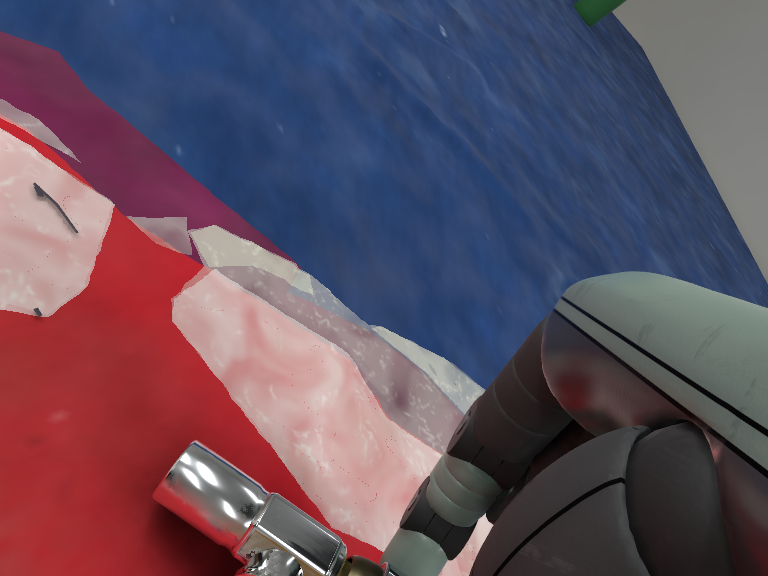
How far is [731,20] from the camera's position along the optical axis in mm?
1663

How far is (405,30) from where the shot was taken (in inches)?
21.70

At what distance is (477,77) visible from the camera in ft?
2.062

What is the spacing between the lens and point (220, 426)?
218 mm

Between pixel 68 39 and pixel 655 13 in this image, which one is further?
pixel 655 13

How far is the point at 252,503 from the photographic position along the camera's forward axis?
178 millimetres

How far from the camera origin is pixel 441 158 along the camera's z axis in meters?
0.473

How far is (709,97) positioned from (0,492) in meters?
1.762

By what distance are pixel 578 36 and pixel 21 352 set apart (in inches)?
46.70

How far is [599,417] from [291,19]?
1.236ft

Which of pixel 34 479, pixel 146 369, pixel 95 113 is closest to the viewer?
pixel 34 479

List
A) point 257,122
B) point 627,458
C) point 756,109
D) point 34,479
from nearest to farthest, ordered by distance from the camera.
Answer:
point 627,458 < point 34,479 < point 257,122 < point 756,109

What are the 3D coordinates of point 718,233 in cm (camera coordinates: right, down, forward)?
(57.7, -9.4, 111.8)

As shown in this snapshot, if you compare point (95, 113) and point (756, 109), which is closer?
point (95, 113)

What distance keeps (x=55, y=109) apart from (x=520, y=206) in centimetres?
36.1

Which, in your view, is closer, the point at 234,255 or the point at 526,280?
the point at 234,255

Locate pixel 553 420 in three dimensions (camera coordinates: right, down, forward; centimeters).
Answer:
(4.3, 3.3, 16.4)

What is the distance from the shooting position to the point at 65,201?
0.730ft

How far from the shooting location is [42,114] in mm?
238

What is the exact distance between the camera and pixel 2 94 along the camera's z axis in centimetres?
23.1

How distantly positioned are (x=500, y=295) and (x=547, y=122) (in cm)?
37.4

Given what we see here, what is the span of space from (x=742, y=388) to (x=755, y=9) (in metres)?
1.906

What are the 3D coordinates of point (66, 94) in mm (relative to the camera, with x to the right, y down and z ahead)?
(-123, -75, 252)
